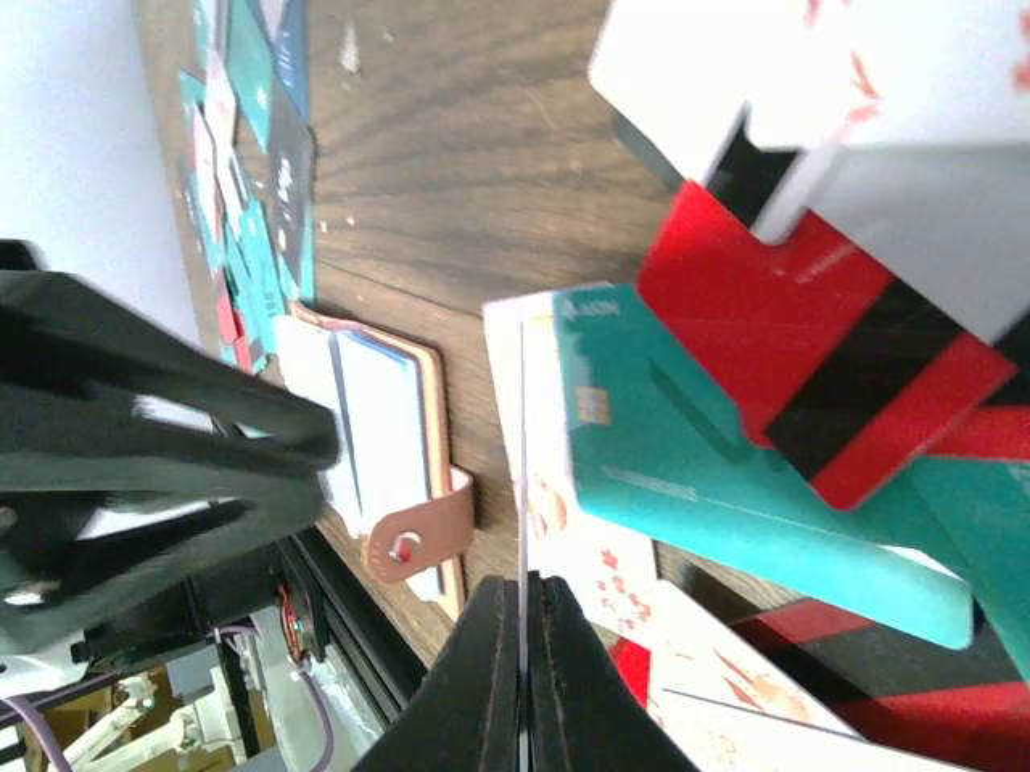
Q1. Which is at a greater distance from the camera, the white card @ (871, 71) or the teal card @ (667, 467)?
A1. the teal card

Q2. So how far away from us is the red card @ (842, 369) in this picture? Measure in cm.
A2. 8.8 centimeters

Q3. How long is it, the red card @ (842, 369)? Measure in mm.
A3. 53 millimeters

